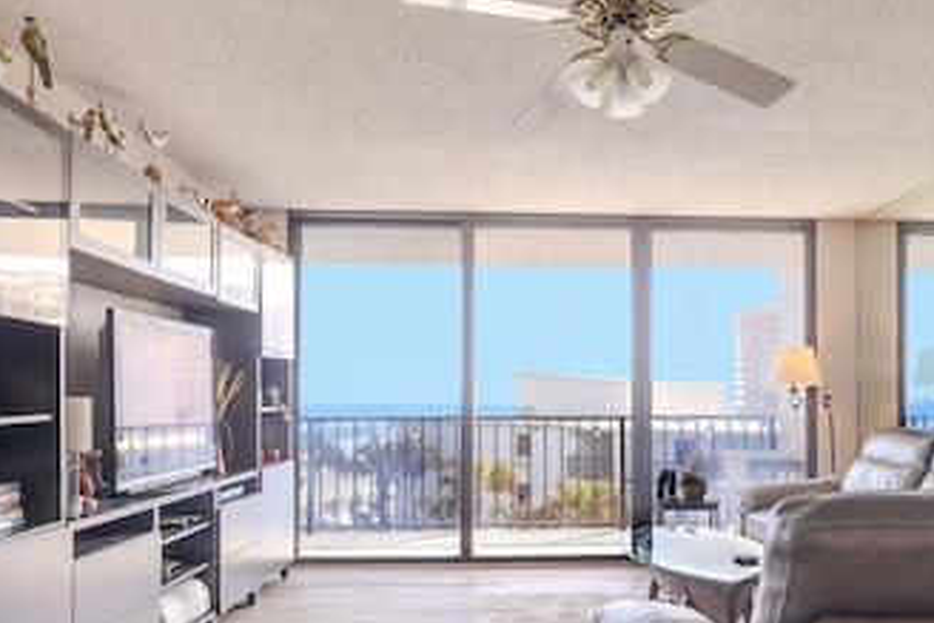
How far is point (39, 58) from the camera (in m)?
2.250
